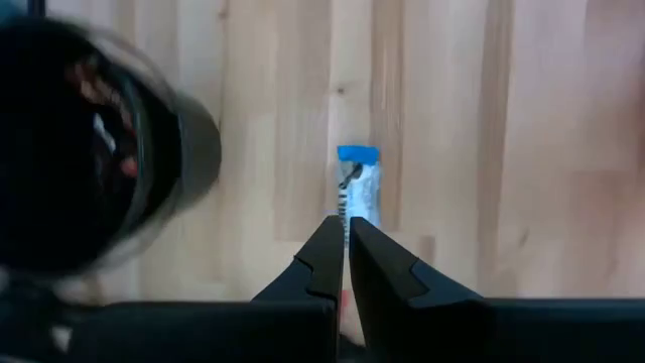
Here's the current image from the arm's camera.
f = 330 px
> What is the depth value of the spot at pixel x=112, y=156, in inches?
About 9.6 in.
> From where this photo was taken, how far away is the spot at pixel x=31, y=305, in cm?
About 31.4 cm.
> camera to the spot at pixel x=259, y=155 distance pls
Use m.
About 0.275 m.
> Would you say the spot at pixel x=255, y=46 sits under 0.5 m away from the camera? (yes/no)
Yes.
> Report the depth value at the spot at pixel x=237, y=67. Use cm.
About 27.3 cm.
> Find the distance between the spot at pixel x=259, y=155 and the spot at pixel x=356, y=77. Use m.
About 0.100 m.
